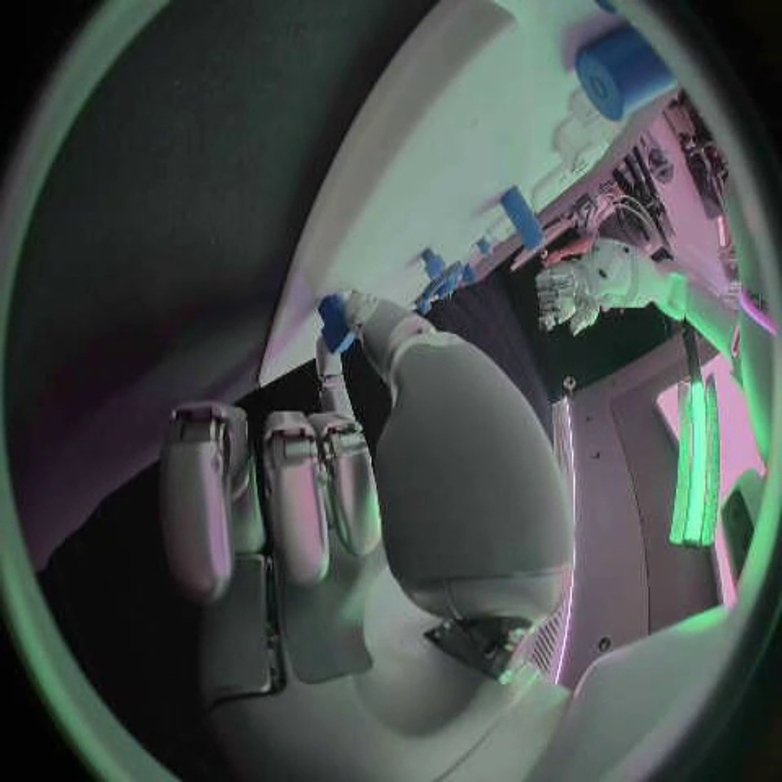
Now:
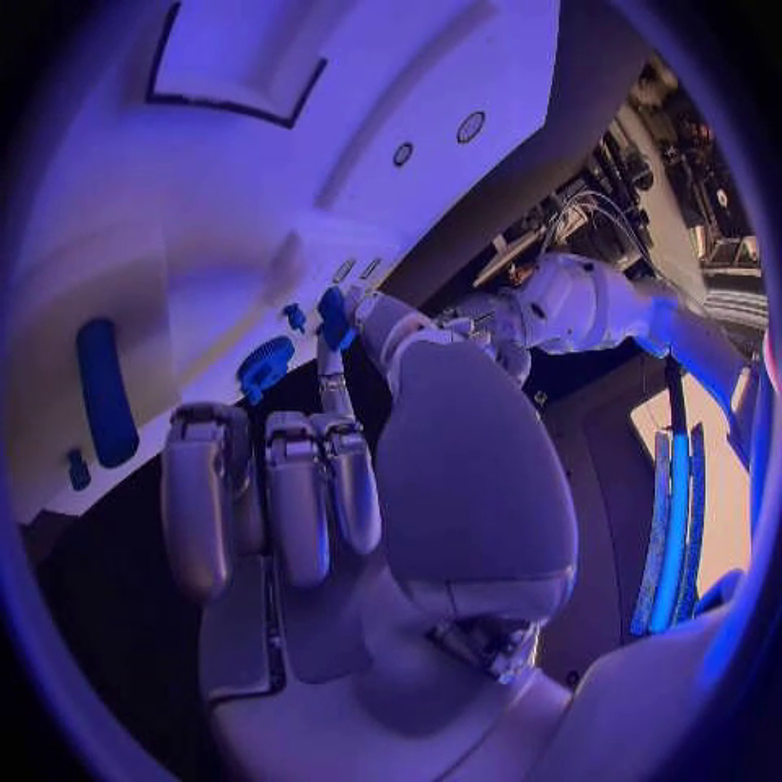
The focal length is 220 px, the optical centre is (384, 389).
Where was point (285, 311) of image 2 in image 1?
[480, 243]
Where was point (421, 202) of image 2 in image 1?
[547, 198]
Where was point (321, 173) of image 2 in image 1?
[542, 178]
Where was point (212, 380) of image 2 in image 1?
[426, 277]
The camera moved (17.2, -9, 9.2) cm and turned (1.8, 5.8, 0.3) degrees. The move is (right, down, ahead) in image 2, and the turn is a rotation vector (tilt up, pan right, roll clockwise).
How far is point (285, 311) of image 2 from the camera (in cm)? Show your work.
Same point in image 1: (480, 243)
Lens distortion: too large to triangulate
Depth by eye ≈ 16.0 cm
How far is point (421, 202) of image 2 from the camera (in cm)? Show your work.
Same point in image 1: (547, 198)
Lens distortion: too large to triangulate
Depth by eye ≈ 14.4 cm
